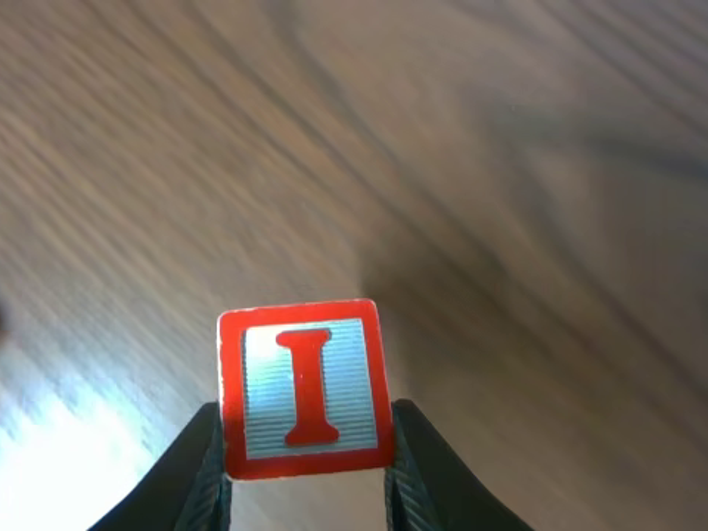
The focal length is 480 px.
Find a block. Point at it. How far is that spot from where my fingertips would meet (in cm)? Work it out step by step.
Where the fingertips would meet: at (299, 439), depth ≈ 9.5 cm
Block: at (303, 381), depth ≈ 8.7 cm
Forward = object depth - fingertip depth = 8.7 - 9.5 = -0.8 cm
Right of the fingertips ≈ 0.1 cm
Down from the fingertips ≈ -1.3 cm
Straight-line distance = sqrt(forward^2 + right^2 + down^2) = sqrt((-0.8)^2 + 0.1^2 + (-1.3)^2) = 1.5 cm
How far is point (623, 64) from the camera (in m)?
0.17
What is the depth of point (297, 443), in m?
0.09
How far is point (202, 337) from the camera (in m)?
0.17
